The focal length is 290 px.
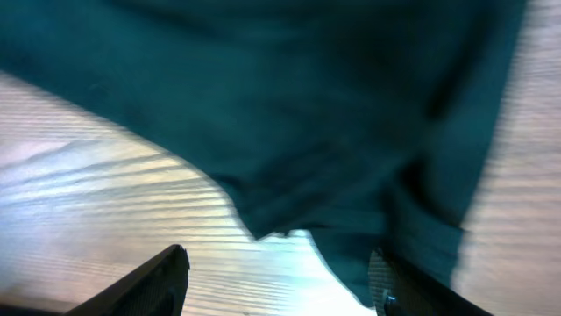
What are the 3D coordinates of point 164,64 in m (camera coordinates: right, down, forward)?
(-0.066, -0.054, 0.166)

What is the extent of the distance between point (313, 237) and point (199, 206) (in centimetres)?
8.5

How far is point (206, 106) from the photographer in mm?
172

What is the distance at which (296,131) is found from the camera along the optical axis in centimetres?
16.7

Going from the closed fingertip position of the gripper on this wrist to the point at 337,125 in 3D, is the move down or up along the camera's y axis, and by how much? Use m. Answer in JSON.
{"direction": "up", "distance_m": 0.053}

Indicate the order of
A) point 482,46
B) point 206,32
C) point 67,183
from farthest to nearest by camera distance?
point 67,183
point 206,32
point 482,46

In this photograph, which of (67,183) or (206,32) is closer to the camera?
(206,32)

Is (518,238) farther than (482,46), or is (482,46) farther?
(518,238)

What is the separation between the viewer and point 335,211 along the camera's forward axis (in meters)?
0.174

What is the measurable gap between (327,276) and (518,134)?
0.148m

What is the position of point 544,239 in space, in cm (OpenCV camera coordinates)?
(15.6, 4.8, 16.5)

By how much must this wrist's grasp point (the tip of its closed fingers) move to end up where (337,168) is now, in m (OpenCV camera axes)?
(0.035, -0.028, 0.070)

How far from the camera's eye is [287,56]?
0.151 metres

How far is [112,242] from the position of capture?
0.802ft

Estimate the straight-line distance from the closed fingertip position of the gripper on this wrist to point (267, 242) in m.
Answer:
0.117

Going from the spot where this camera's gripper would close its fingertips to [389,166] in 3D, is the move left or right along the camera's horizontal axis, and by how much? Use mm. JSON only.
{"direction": "right", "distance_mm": 59}

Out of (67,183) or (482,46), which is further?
(67,183)

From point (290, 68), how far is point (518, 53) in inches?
4.19

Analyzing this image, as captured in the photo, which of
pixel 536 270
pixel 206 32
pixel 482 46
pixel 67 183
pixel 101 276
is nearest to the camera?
pixel 482 46

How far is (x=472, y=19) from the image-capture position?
12.6cm

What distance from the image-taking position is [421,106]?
14.4 cm

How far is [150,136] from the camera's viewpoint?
0.622ft

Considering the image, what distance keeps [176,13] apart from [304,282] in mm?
200

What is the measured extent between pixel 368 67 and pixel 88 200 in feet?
0.757

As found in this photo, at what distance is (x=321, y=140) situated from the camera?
0.165m

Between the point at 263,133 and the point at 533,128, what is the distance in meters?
0.141

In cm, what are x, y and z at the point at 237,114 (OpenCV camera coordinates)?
(-2.4, -2.5, 17.0)
